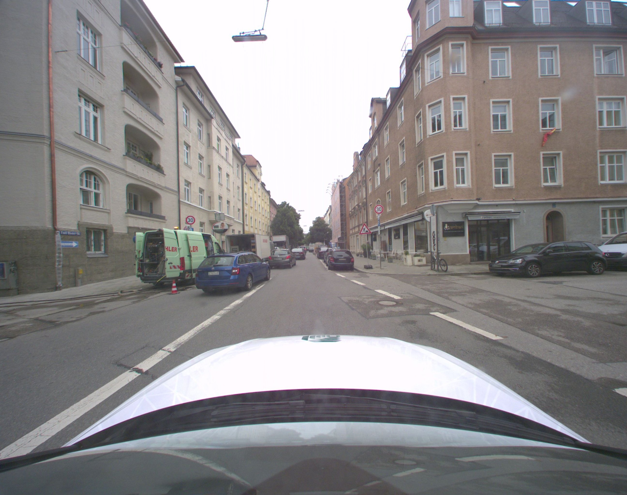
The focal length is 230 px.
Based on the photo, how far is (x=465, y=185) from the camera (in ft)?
46.6

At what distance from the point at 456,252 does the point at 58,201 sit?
20905 millimetres

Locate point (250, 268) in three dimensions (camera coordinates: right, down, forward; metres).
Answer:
(-2.58, 0.83, 8.99)

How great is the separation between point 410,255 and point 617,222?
12500mm

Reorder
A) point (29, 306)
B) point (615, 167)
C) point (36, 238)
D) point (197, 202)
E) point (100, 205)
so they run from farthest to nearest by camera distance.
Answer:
point (197, 202) → point (615, 167) → point (100, 205) → point (36, 238) → point (29, 306)

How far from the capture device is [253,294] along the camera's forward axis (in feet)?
25.4

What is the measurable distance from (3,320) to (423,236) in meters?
20.2

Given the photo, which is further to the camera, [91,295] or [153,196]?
[153,196]

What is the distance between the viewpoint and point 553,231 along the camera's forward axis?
15.2 meters

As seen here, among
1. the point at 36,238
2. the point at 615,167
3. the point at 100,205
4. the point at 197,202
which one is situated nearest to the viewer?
the point at 36,238

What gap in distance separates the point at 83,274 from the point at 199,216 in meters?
13.5

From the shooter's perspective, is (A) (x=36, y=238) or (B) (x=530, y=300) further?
(A) (x=36, y=238)

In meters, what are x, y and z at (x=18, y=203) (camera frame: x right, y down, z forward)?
(-12.71, -1.77, 9.97)

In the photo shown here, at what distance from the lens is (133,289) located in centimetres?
1019

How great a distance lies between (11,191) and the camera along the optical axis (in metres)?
9.90

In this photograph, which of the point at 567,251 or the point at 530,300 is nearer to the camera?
the point at 530,300

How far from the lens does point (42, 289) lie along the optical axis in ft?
33.2

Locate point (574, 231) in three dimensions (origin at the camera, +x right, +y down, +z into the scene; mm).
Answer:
(15962, -908, 14596)

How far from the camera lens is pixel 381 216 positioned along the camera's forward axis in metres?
26.2

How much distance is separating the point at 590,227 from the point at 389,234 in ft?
44.4

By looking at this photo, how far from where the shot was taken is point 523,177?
14536mm

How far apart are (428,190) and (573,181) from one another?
8874mm

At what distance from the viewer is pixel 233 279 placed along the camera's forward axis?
7758 mm
